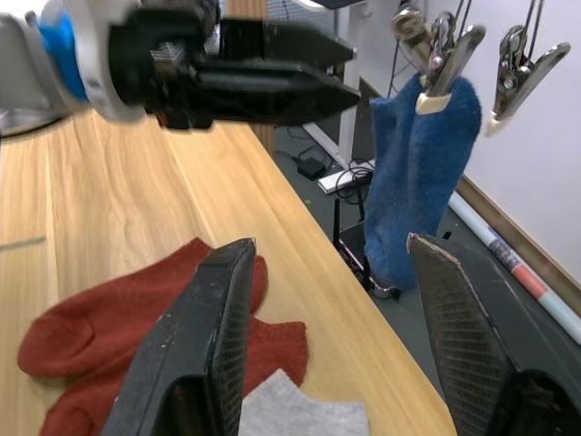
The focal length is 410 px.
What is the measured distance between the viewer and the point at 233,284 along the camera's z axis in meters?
0.077

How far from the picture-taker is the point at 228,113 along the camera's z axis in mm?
177

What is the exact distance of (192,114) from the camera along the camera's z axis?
0.184 meters

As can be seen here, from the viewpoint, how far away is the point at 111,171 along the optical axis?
1.547 ft

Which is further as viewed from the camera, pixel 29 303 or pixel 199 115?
pixel 29 303

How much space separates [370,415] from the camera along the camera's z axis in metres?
0.288

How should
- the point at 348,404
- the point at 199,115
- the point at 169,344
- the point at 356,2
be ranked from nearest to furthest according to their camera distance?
the point at 169,344 < the point at 199,115 < the point at 348,404 < the point at 356,2

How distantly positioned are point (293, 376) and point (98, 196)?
11.47 inches

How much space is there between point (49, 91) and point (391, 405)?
0.291 m

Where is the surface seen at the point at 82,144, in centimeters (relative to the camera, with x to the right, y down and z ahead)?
(-26.4, -9.3, 50.8)

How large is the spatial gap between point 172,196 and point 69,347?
18.8 centimetres

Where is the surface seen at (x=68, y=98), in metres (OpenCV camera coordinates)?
(-0.107, -0.058, 0.192)

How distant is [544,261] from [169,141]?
1058 millimetres

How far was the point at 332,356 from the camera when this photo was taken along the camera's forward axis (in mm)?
320

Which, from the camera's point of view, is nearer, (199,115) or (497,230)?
(199,115)

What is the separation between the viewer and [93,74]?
170 mm

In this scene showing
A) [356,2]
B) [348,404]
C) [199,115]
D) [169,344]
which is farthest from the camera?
[356,2]

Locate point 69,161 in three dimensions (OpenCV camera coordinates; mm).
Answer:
(-266, -69, 484)

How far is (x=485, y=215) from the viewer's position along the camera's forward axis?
1.245m

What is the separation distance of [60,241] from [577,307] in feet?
3.916

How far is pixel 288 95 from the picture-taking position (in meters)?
0.163

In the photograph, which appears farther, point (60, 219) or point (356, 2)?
point (356, 2)

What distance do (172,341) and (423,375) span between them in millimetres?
288
